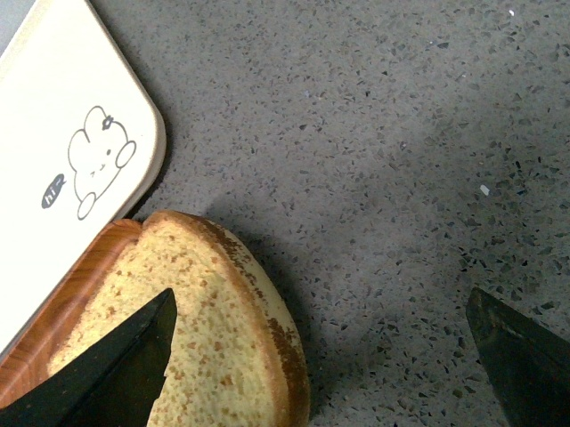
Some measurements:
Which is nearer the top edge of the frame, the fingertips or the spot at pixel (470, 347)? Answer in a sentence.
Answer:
The fingertips are nearer the top of the frame than the spot at pixel (470, 347).
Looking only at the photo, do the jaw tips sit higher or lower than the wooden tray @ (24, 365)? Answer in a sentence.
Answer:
The jaw tips are higher in the photo.
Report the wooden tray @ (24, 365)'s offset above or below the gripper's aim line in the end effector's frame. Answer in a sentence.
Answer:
Go 12.8 cm down.
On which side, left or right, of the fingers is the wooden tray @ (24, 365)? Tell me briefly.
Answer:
Going by the photo, left.
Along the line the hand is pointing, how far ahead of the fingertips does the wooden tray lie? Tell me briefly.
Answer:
About 7.3 cm along the axis.
